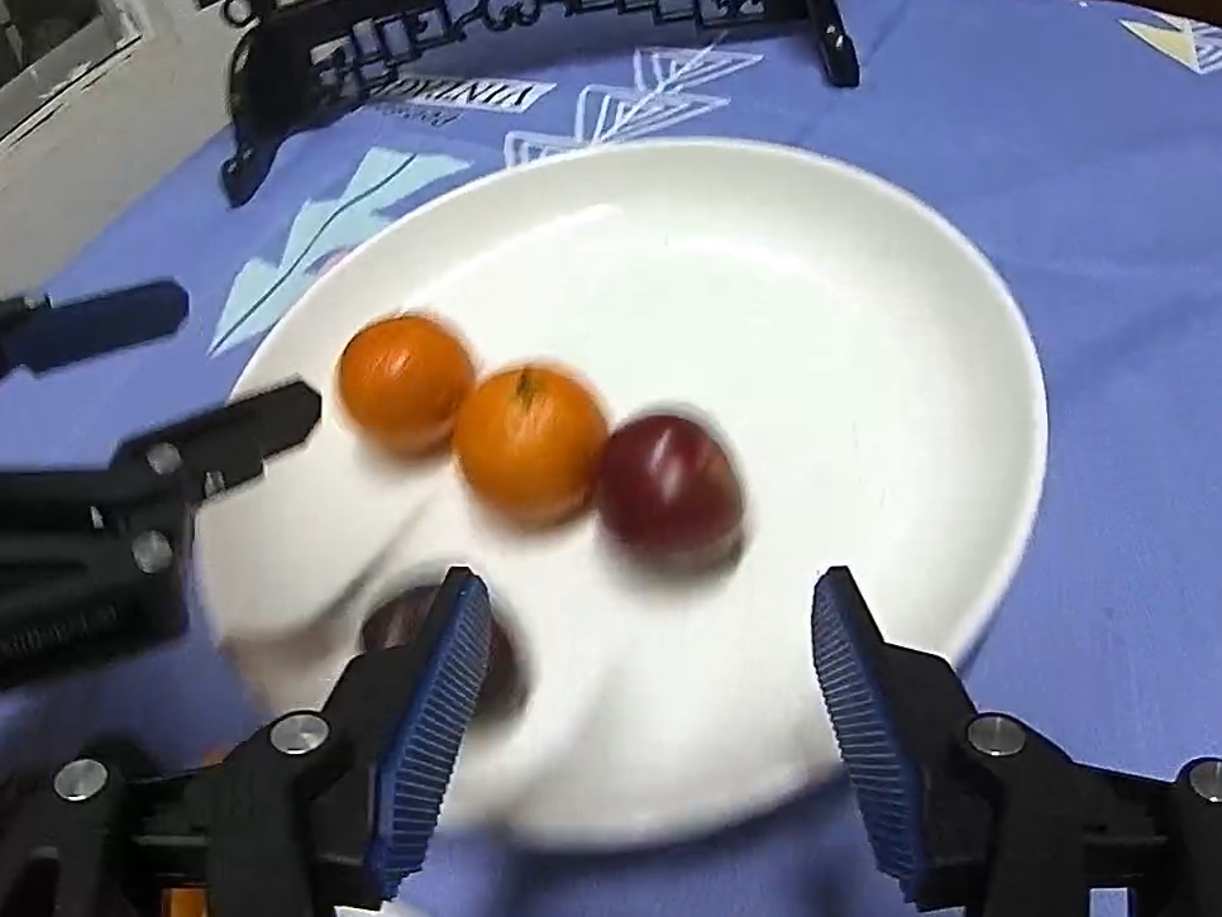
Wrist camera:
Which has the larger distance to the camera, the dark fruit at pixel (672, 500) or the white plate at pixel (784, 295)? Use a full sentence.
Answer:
Between the dark fruit at pixel (672, 500) and the white plate at pixel (784, 295), the object deeper in the scene is the white plate.
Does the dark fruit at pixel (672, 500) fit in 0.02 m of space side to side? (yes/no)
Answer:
no
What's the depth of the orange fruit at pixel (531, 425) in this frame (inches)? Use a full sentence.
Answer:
From the viewpoint of this photo, the orange fruit at pixel (531, 425) is 8.0 in away.
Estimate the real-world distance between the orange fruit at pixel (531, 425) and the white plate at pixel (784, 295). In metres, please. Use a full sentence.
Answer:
The distance separating the orange fruit at pixel (531, 425) and the white plate at pixel (784, 295) is roughly 0.110 m.
